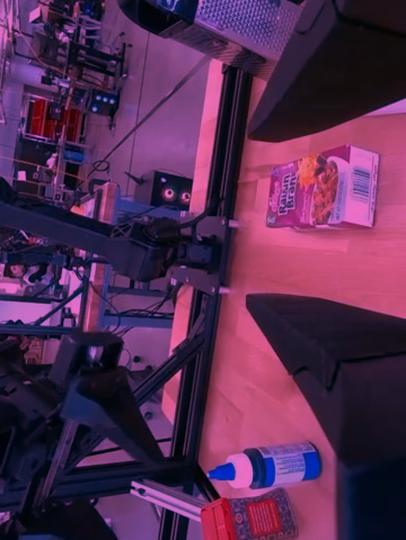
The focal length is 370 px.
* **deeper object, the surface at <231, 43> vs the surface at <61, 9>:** surface at <61, 9>
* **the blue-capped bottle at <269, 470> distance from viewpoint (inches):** 13.9
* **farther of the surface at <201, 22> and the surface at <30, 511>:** surface at <201, 22>
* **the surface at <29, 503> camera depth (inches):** 10.9
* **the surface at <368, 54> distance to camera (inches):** 2.6
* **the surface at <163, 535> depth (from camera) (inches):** 26.1
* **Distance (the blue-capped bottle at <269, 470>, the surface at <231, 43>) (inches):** 17.2
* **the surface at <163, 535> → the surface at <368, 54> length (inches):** 31.0
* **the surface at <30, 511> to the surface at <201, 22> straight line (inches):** 17.9
